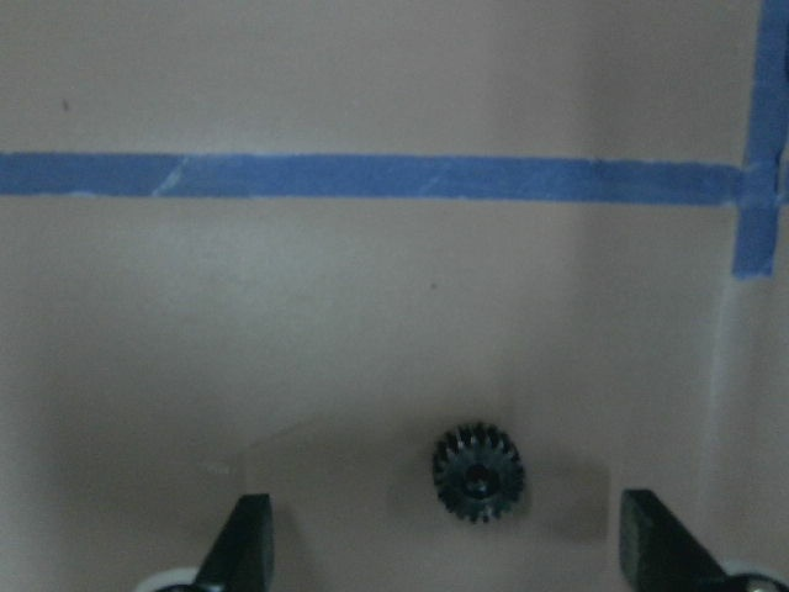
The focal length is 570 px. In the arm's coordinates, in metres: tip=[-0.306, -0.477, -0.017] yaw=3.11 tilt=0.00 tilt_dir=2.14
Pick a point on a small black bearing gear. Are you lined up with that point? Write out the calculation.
Small black bearing gear: at (478, 471)
Going straight down, the gripper lands at: (442, 503)
Gap right in the image ≈ 0.008 m
Gap up in the image ≈ 0.017 m
Image right, in the arm's axes = (cos(yaw), sin(yaw)) = (cos(3.11), sin(3.11)) = (-1.000, 0.032)
Image up, in the arm's axes = (-sin(yaw), cos(yaw)) = (-0.032, -1.000)
Move = gap right · image right + gap up · image up = 0.008 · (-1.000, 0.032) + 0.017 · (-0.032, -1.000) = (-0.009, -0.017) m
Target = tip + move = (-0.306, -0.477) + (-0.009, -0.017) = (-0.315, -0.494) m
Length of the move = √((-0.009)² + (-0.017)²) = 0.019 m
Lined up (within 0.02 m)? 0.019 < 0.02, so yes
